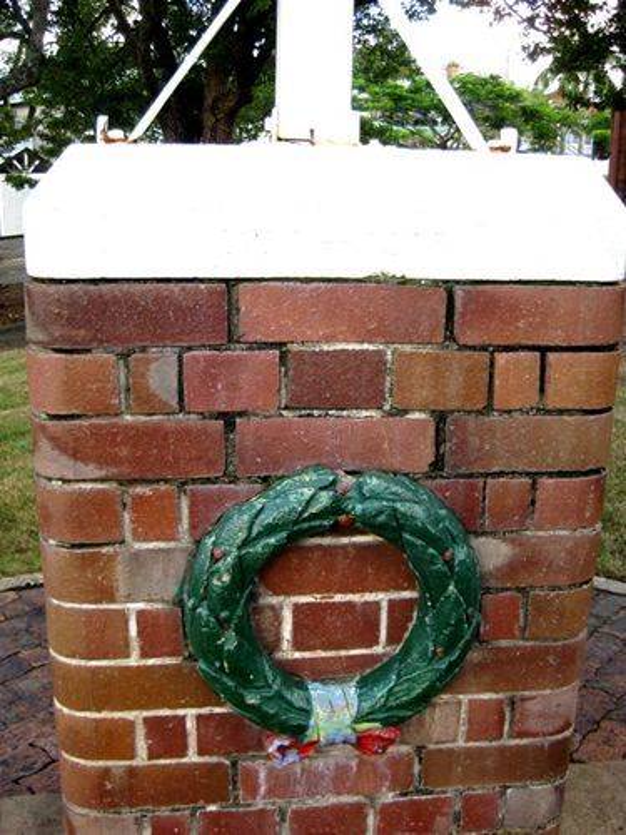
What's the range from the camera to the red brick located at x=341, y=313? 156.5 centimeters
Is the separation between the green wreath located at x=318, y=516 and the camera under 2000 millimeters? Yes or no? yes
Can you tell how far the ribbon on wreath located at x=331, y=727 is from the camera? 166.3 centimeters
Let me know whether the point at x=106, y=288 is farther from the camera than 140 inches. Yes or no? no
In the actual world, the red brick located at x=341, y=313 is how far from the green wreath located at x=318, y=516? 22.9 centimeters
